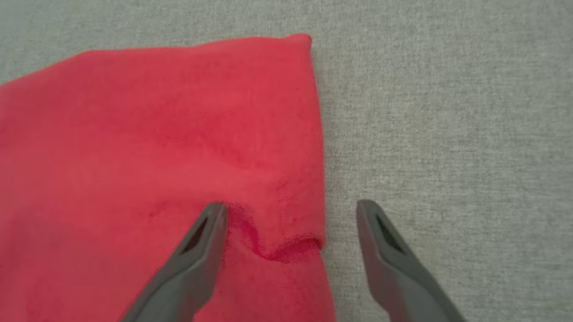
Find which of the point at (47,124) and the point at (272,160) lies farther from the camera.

point at (47,124)

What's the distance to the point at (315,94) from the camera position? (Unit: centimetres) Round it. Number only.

14

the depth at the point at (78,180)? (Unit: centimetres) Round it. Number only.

13

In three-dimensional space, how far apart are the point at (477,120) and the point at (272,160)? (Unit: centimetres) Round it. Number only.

9

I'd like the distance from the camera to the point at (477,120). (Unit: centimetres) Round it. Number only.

14

